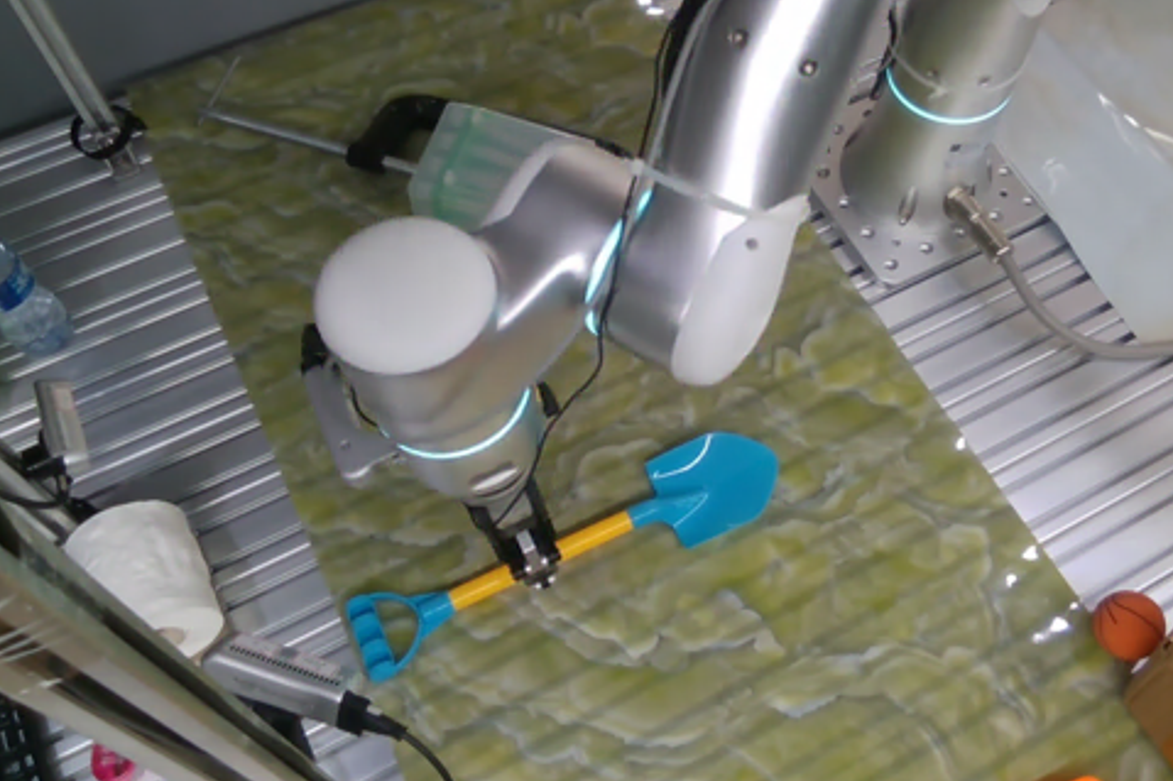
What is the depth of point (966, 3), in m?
0.966
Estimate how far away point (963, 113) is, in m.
1.071
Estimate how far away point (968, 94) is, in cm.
104.7
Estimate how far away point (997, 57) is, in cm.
100.9
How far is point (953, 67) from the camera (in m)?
1.021
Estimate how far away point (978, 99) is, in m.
1.055
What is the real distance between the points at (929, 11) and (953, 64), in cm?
5.3
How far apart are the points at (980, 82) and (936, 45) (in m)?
0.057
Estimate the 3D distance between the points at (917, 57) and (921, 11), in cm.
4.4
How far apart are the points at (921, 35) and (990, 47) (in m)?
0.063
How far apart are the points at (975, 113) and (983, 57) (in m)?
0.077
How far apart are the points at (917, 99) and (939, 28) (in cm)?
8.6
